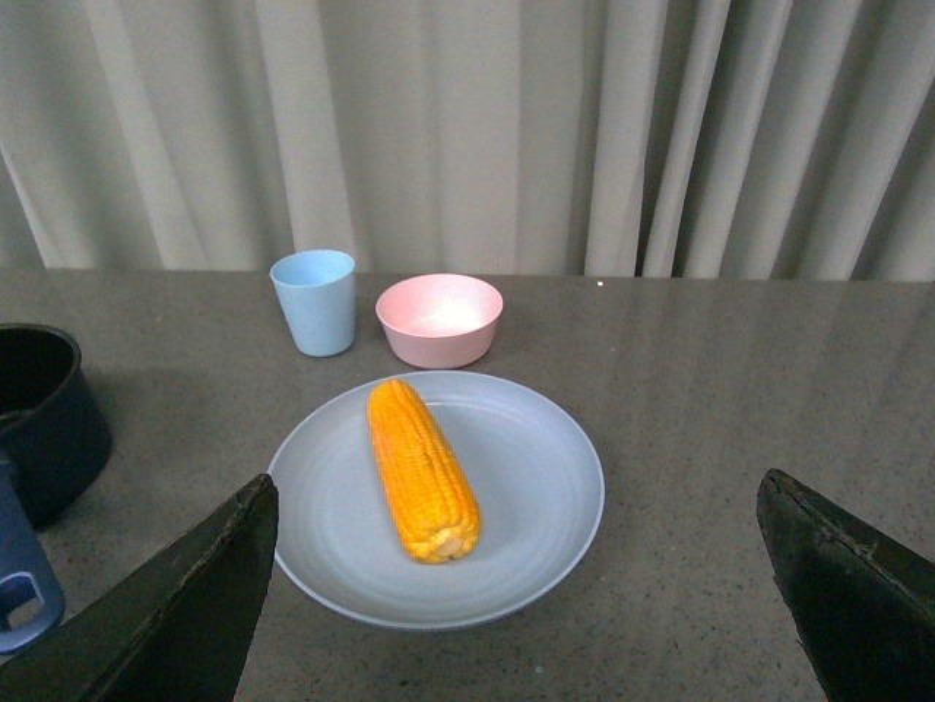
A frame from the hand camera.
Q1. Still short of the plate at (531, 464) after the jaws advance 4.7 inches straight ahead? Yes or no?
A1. yes

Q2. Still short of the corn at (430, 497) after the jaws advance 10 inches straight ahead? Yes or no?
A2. no

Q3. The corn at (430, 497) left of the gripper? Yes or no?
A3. yes

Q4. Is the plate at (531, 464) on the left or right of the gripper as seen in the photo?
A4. right

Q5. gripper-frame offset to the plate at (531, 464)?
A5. 1.5 inches to the right, 8.3 inches down, 10.1 inches forward

